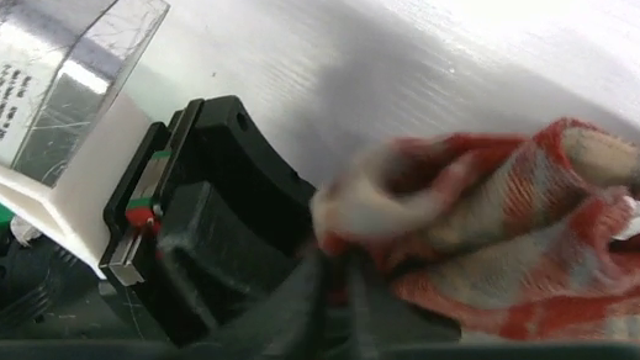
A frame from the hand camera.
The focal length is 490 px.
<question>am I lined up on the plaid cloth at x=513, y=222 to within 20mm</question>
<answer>nope</answer>
